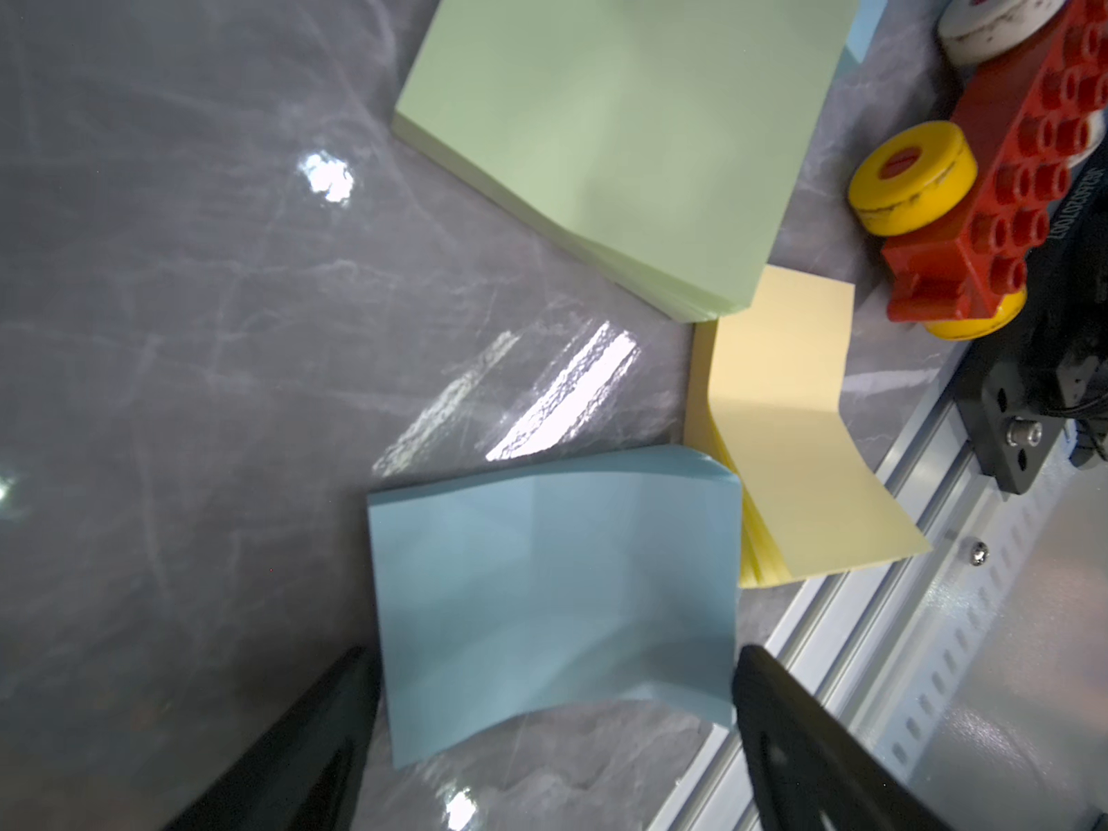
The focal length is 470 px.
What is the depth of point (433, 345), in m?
0.09
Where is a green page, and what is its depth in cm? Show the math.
Location: (626, 119)
Edges: (426, 38), (798, 170)
Size in the image = √((798 − 426)² + (170 − 38)²) = 395 px
True size ≈ 7.5 cm
Distance from the camera = focal length × true size ÷ size in the image = 470 × 7.5 ÷ 395 = 8.9 cm
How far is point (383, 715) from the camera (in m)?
0.10
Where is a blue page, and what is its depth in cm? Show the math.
Location: (557, 578)
Edges: (380, 625), (737, 580)
Size in the image = √((737 − 380)² + (625 − 580)²) = 360 px
True size ≈ 7.3 cm
Distance from the camera = focal length × true size ÷ size in the image = 470 × 7.3 ÷ 360 = 9.5 cm
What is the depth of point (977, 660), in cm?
22.1
